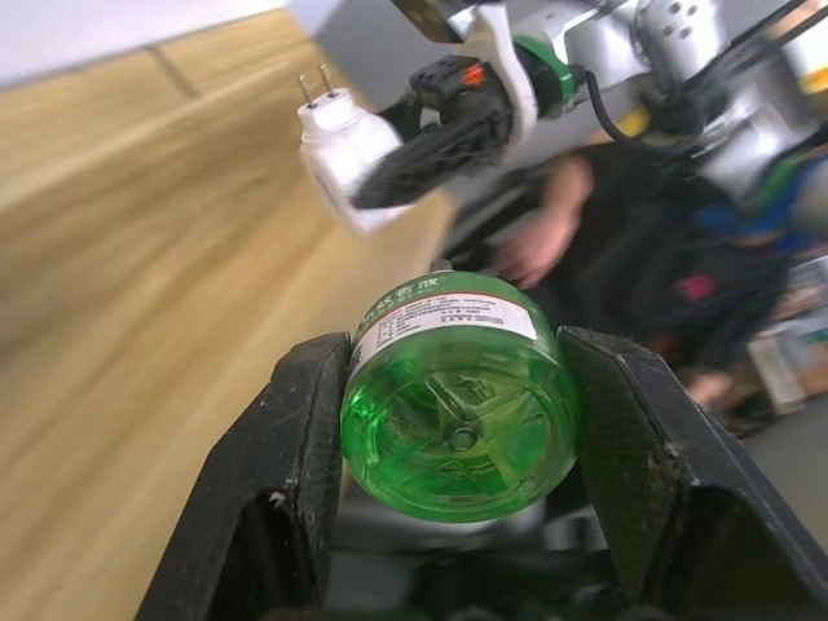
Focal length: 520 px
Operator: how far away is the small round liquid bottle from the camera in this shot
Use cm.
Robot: 8.3
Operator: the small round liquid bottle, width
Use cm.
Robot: 3.7
